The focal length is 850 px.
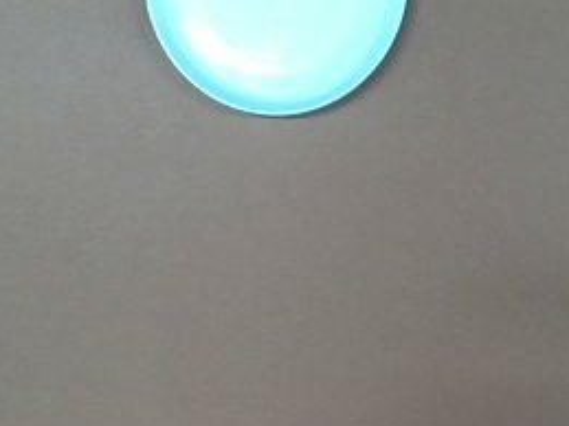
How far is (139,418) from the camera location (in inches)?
26.49

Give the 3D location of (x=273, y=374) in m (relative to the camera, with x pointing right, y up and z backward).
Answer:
(-0.008, -0.127, -0.659)

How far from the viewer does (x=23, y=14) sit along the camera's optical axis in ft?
2.157

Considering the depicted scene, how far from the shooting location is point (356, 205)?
643 millimetres

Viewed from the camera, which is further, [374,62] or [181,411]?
[181,411]

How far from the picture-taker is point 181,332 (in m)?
0.664

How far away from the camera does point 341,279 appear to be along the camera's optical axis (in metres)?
0.648

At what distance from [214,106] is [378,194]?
0.452 feet

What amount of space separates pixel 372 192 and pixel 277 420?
0.635 feet

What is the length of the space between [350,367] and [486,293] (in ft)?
0.392

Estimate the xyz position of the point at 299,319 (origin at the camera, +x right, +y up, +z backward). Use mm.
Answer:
(12, -83, -654)

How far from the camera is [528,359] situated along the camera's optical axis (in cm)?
63.9

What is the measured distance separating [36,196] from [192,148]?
12.6cm

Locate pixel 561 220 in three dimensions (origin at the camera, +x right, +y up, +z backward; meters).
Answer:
(0.207, -0.006, -0.629)

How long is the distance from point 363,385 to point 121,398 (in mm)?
192

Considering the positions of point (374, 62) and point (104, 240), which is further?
point (104, 240)

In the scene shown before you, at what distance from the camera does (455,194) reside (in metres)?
0.635

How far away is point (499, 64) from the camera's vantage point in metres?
0.625

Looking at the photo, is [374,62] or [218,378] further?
[218,378]

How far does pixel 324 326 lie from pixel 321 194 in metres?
0.101

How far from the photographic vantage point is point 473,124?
630 mm
